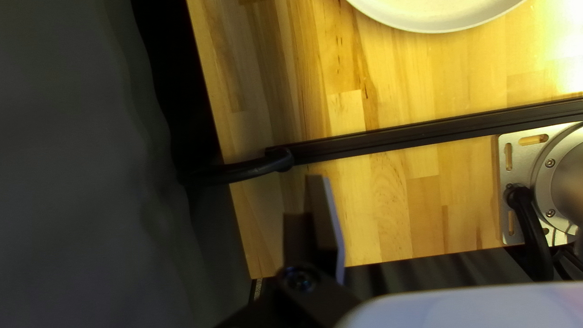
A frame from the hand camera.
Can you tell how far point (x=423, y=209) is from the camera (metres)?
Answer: 0.511
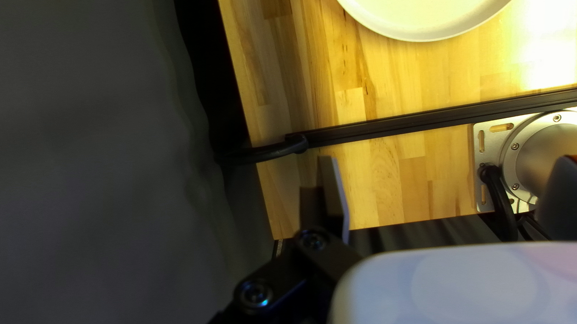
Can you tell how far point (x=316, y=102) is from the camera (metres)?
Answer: 0.479
